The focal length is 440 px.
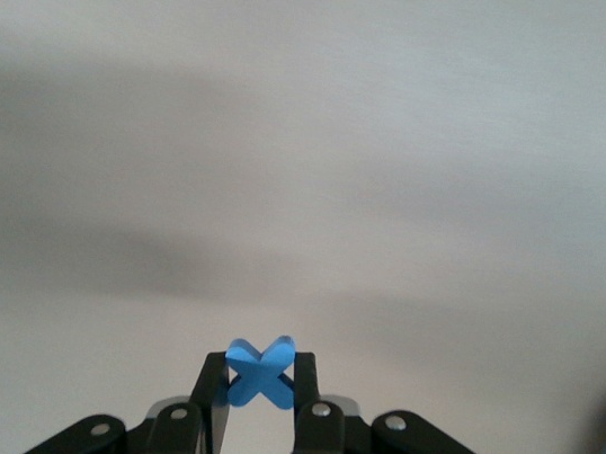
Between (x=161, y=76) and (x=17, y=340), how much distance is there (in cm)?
17.2

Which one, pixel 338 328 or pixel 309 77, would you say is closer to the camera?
pixel 309 77

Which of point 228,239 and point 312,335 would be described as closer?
point 228,239

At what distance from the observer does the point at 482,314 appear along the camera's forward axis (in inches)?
10.55

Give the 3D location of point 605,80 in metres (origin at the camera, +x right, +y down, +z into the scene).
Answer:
(0.159, -0.077, 0.230)

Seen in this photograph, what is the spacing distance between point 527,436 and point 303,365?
23.5 cm

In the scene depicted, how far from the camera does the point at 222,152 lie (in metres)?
0.22

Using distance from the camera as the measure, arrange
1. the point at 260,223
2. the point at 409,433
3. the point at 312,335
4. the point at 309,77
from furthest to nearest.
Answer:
1. the point at 312,335
2. the point at 260,223
3. the point at 309,77
4. the point at 409,433

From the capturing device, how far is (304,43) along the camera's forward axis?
0.690 feet

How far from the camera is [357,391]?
0.28 m

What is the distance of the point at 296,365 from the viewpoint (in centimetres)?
14.8

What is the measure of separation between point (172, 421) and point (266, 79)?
16.0cm

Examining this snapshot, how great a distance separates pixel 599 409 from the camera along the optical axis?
29.8 centimetres

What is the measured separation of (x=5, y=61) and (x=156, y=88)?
71mm

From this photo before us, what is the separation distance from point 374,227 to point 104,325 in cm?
16.3

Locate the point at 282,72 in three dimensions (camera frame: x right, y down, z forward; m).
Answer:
(-0.010, -0.076, 0.213)

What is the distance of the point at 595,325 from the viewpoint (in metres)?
0.28

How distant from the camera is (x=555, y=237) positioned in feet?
0.84

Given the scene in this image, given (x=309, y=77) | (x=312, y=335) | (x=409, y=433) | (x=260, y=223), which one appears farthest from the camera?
(x=312, y=335)

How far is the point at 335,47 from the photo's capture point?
0.697 ft

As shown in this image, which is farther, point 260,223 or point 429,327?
point 429,327

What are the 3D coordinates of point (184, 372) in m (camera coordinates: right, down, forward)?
(-0.071, 0.087, 0.260)

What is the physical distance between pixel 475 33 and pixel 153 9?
0.516 feet
